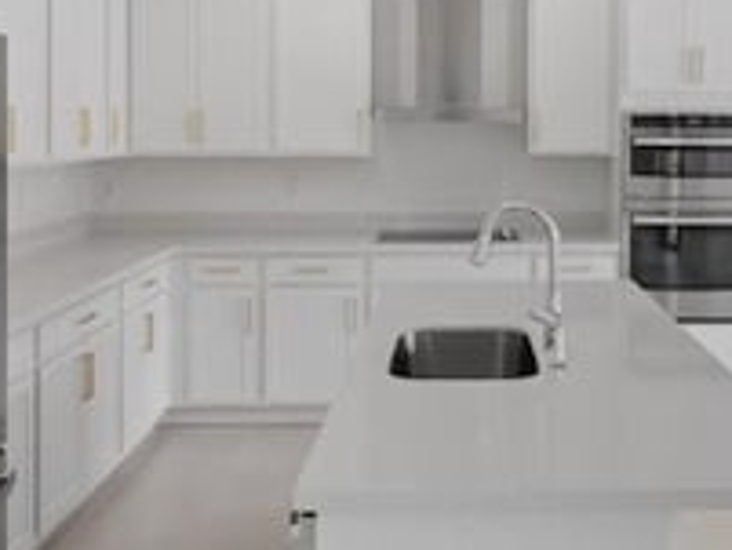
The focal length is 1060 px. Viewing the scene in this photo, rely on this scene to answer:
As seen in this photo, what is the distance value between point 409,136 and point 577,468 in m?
4.12

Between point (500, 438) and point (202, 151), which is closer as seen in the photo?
point (500, 438)

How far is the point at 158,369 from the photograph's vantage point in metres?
5.04

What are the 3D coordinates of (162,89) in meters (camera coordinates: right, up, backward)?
(-1.01, 0.96, -5.44)

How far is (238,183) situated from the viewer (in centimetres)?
582

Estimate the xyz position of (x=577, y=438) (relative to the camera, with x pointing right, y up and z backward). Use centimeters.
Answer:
(38, -29, -191)

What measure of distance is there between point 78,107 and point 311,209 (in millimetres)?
1502

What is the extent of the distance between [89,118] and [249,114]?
88cm

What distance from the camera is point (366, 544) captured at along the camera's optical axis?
1.84 meters

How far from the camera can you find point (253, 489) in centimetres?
453

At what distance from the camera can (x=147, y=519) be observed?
427 centimetres

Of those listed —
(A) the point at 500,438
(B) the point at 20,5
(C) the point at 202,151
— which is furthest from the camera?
(C) the point at 202,151

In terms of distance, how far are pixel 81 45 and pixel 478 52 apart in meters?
1.95

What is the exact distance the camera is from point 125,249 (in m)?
5.10

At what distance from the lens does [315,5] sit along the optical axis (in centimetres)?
534

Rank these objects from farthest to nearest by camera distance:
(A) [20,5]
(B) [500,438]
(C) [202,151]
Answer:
(C) [202,151] > (A) [20,5] > (B) [500,438]

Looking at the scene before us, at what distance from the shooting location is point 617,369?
242cm

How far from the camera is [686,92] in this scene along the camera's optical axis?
509cm

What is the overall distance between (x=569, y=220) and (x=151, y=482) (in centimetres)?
249

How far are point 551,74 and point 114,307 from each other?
2419mm

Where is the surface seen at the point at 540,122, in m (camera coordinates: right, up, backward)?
(0.91, 0.79, -5.33)
